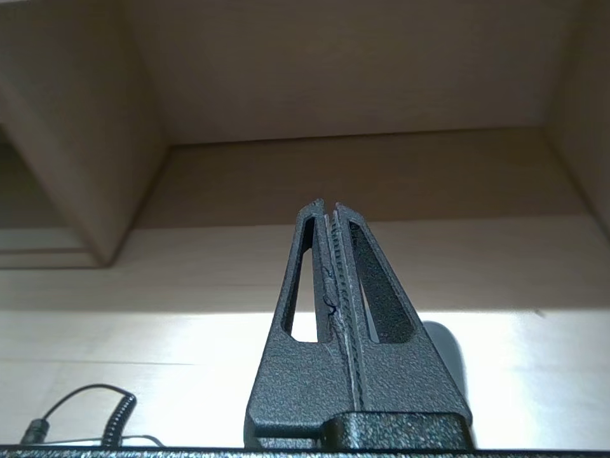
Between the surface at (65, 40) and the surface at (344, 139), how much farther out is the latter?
Close to 43.0cm.
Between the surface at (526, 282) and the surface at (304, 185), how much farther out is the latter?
Close to 30.2cm.
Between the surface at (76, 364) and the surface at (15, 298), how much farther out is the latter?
Close to 14.5cm.
